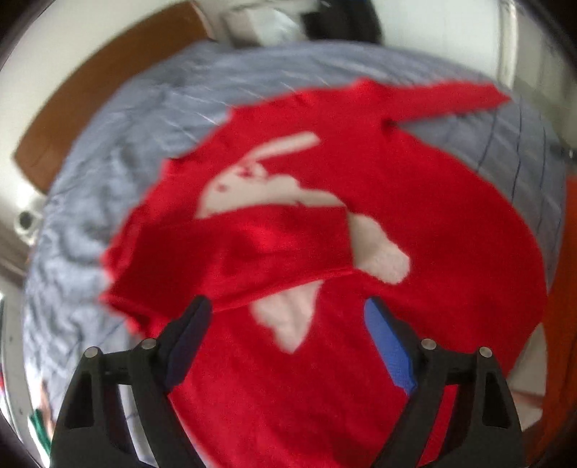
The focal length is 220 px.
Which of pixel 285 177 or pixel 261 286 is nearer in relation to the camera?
pixel 261 286

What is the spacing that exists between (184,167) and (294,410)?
11.76 inches

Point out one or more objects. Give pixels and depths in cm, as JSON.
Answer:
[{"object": "red sweater", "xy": [415, 223], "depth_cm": 14.6}, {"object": "grey striped bed cover", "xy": [119, 119], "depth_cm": 73.2}]

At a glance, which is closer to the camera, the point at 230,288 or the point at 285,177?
the point at 230,288

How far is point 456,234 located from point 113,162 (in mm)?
693

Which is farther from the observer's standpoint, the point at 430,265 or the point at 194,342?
the point at 430,265

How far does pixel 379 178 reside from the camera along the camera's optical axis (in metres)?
0.175

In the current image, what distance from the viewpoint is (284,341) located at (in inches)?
5.20

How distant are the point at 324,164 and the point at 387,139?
0.245 feet

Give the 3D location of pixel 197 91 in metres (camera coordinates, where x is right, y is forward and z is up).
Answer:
(-0.252, 0.486, 0.417)

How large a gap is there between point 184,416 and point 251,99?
1.430ft

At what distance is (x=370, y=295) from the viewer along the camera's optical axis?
131mm

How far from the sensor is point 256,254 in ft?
0.541

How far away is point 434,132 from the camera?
19.8cm

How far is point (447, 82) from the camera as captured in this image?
0.803 feet

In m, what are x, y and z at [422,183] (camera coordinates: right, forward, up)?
(0.116, 0.161, 0.048)

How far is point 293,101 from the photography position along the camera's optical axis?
276 millimetres

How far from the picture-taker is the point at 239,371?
0.421 feet
